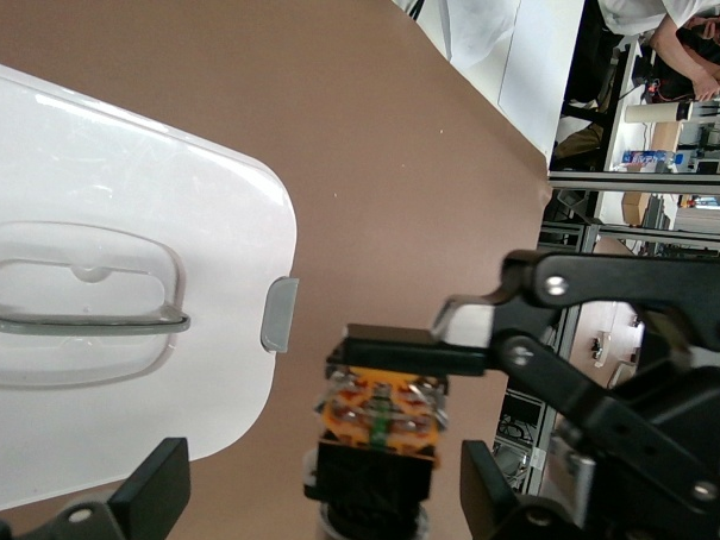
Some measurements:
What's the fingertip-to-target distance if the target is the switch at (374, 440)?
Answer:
20 mm
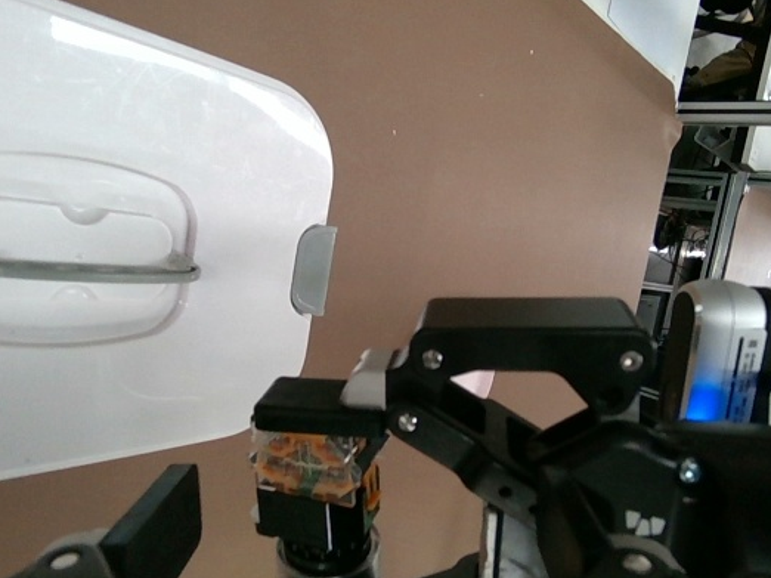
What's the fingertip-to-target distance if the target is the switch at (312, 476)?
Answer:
30 mm
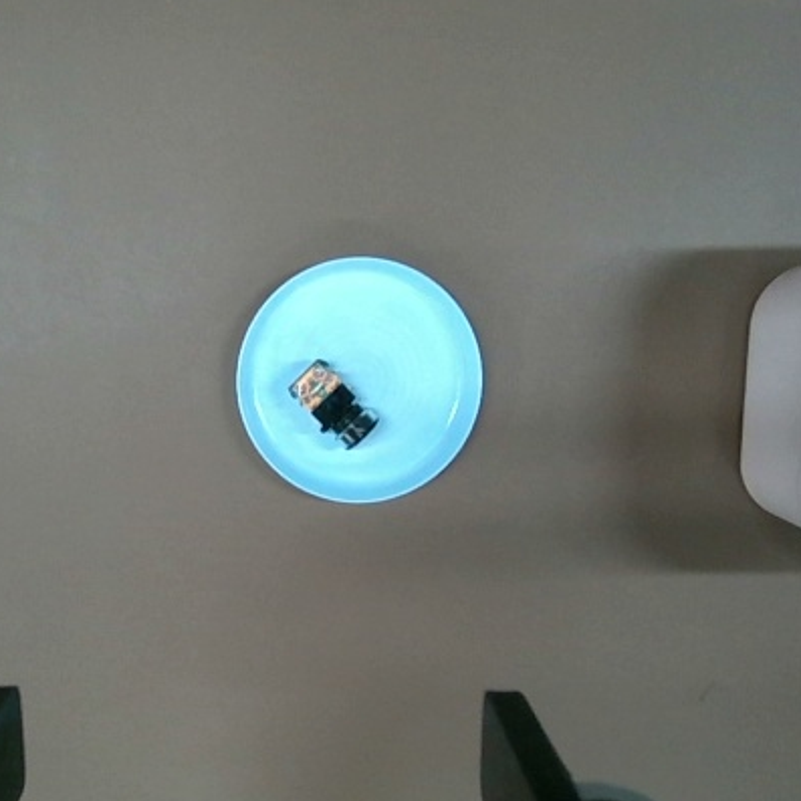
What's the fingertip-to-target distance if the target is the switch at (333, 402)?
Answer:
427 mm
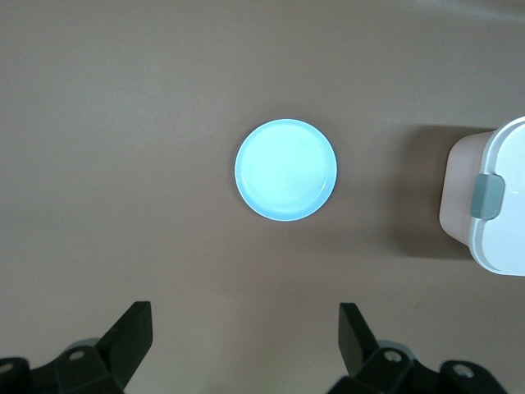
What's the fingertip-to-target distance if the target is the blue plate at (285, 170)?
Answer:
448 mm
